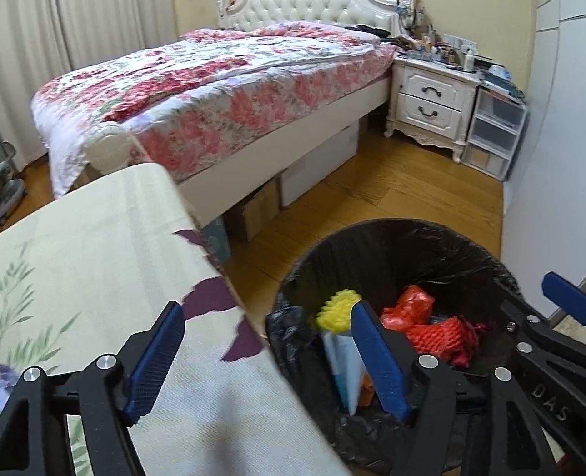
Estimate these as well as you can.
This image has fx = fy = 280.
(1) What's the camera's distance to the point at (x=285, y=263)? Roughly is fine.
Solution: 99 cm
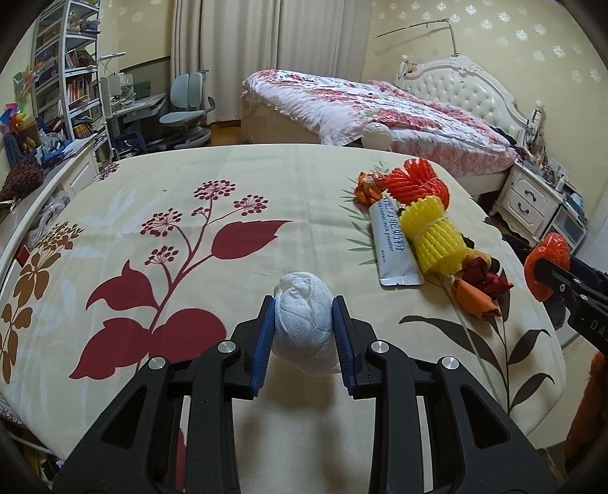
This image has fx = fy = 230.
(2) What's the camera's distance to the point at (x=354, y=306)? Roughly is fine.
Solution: 18 cm
